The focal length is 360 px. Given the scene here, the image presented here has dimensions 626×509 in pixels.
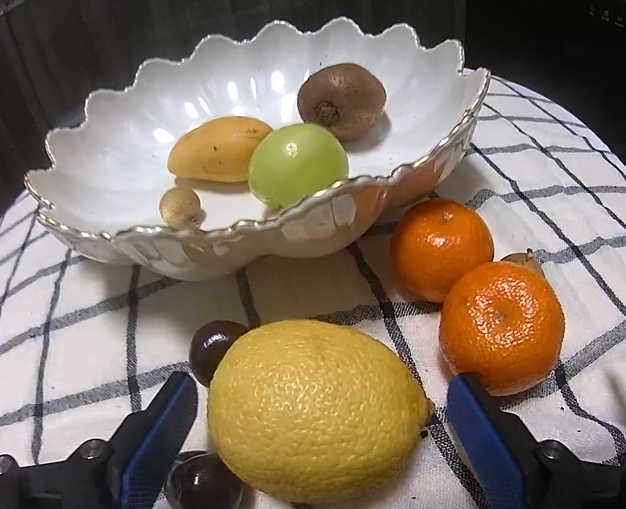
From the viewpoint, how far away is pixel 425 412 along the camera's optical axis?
91mm

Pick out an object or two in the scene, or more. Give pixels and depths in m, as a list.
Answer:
- small brown fruit (179, 205): 0.189 m
- kiwi (340, 100): 0.207 m
- white scalloped bowl (113, 154): 0.237 m
- green fruit (297, 167): 0.156 m
- mango (217, 149): 0.196 m
- yellow lemon (318, 408): 0.078 m

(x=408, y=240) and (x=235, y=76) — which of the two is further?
(x=235, y=76)

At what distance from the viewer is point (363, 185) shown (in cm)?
10.8

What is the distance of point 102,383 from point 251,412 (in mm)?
105

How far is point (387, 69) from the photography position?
258 mm

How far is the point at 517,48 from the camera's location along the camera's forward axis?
1.788ft

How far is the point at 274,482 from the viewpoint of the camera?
0.078 m

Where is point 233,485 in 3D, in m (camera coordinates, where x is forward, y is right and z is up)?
(0.092, -0.025, -0.070)

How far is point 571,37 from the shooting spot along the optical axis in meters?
0.401

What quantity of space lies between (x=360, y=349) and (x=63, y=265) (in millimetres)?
212

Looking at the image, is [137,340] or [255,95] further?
[255,95]

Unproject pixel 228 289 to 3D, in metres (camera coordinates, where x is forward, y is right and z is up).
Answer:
(0.172, -0.041, -0.017)

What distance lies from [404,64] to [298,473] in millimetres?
272

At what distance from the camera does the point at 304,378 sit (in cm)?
8.3

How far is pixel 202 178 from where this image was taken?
0.215 meters

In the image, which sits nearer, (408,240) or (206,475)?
(206,475)

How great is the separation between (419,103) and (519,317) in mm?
182
